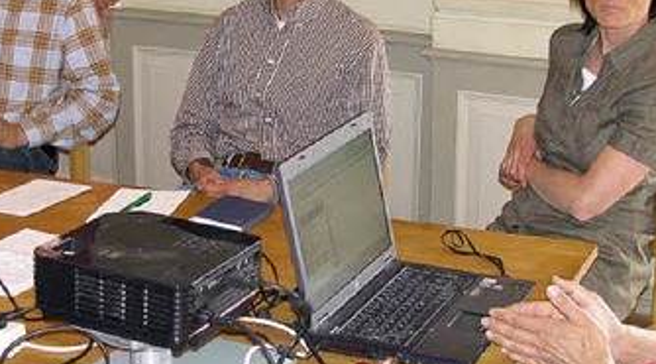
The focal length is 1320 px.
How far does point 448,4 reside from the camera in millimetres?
3755

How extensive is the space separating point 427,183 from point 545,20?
2.21 feet

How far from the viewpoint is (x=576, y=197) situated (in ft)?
8.62

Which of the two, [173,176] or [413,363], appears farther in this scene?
[173,176]

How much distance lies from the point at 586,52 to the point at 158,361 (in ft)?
4.66

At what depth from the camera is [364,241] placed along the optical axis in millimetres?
2124

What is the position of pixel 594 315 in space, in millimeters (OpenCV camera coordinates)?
(393, 197, 1952)

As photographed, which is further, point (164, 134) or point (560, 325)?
point (164, 134)

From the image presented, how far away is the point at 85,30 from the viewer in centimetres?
347

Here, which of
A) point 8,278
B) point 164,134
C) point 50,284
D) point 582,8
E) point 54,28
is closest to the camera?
point 50,284

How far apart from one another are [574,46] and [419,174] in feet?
4.08

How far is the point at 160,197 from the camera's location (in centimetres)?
265

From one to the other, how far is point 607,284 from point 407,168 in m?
1.48

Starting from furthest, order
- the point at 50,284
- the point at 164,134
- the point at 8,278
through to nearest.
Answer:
1. the point at 164,134
2. the point at 8,278
3. the point at 50,284

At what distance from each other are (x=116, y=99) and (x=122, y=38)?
970 mm

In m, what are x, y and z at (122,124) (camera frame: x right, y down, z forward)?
(-0.69, -0.19, 4.47)

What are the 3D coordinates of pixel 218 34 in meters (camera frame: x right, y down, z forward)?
(-0.27, -0.36, 3.27)

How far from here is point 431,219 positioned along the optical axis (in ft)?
13.2

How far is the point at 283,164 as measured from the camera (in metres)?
1.82

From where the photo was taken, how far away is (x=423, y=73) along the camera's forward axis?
396cm

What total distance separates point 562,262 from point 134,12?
234 cm

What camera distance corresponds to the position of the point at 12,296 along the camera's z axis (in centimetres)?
214

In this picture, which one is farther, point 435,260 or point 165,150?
point 165,150
